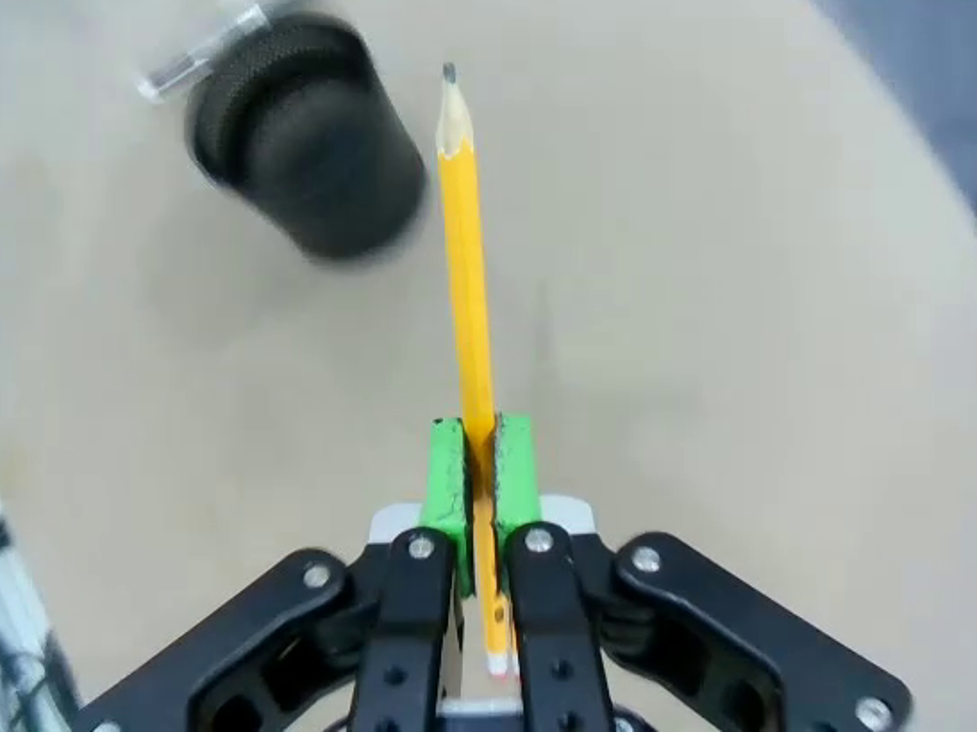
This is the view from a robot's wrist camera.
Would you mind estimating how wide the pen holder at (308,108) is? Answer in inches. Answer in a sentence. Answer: The span of the pen holder at (308,108) from edge to edge is 3.0 inches.
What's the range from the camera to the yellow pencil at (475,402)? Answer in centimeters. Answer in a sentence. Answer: From the viewpoint of this photo, the yellow pencil at (475,402) is 14.2 centimeters away.
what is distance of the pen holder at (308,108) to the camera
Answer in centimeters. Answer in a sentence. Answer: The distance between the lens and the pen holder at (308,108) is 28.8 centimeters.
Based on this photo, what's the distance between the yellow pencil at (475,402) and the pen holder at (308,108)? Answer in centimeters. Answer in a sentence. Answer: The actual distance between the yellow pencil at (475,402) and the pen holder at (308,108) is close to 20.4 centimeters.
